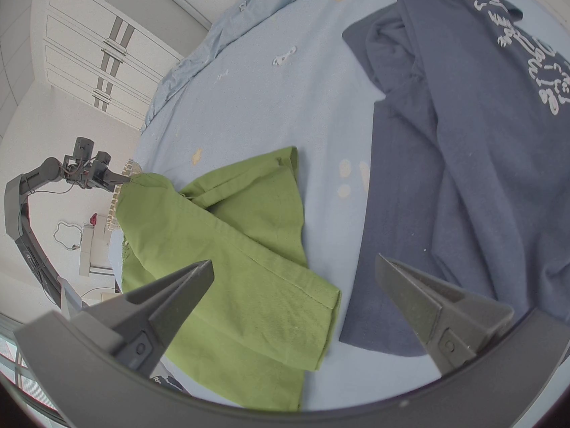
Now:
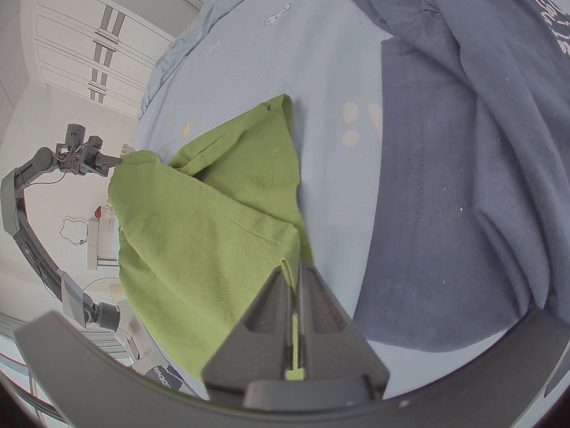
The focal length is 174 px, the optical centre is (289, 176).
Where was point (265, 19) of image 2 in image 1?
[272, 58]
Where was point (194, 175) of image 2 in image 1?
[208, 207]
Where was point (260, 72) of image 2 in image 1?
[268, 116]
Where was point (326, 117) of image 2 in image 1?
[325, 170]
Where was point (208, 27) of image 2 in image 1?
[216, 52]
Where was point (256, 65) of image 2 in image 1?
[265, 107]
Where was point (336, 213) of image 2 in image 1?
[330, 249]
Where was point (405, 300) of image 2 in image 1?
[381, 315]
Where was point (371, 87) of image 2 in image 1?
[363, 146]
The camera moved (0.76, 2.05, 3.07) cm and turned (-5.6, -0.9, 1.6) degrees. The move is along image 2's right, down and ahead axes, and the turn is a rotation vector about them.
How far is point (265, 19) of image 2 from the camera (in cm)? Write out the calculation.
Same point in image 1: (272, 58)
Lens distortion: too large to triangulate
Depth ~ 22.9 cm
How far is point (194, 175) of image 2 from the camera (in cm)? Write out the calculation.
Same point in image 1: (208, 207)
Lens distortion: too large to triangulate
Depth ~ 17.1 cm
